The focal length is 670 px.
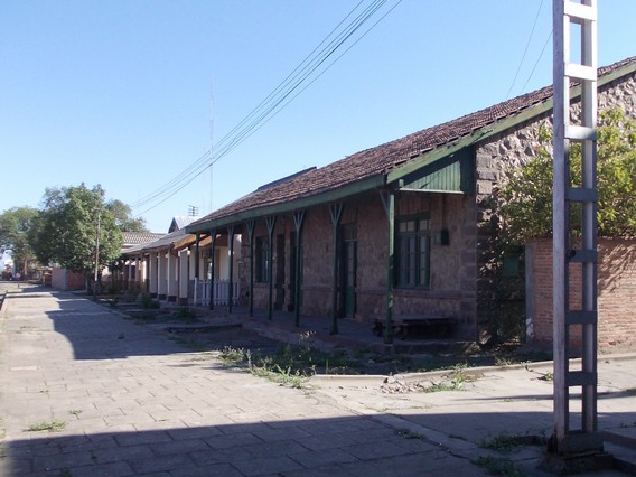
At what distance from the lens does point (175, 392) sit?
28.8 ft

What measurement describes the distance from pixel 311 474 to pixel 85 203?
141 feet

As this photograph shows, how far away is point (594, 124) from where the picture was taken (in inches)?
210

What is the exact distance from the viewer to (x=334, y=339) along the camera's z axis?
13.2 m

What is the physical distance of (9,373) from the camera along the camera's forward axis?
10.9m

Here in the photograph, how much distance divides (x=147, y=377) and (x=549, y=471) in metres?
6.70

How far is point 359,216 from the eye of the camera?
16727 millimetres

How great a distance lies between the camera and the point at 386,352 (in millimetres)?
11418

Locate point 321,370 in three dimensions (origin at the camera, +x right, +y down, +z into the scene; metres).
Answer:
(0.06, 2.08, 10.51)

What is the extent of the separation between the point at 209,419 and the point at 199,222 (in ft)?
55.2

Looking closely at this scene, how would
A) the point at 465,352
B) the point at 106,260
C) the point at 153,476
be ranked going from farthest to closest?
the point at 106,260 → the point at 465,352 → the point at 153,476

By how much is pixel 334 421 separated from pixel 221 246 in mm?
23939

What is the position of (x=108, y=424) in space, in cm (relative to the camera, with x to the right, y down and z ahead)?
(-214, 191, 691)

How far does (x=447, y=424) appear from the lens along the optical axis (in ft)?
22.1

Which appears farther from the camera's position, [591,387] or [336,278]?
[336,278]

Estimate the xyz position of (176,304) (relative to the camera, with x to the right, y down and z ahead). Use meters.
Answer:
(-6.34, 2.96, 30.44)

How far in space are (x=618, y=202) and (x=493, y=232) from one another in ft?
7.32

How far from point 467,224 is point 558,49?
7.38 m

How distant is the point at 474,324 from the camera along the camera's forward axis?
11.9m

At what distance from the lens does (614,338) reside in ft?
36.7

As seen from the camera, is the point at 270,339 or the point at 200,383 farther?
the point at 270,339

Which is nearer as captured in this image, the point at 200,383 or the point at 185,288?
the point at 200,383

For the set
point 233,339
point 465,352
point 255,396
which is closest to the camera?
point 255,396
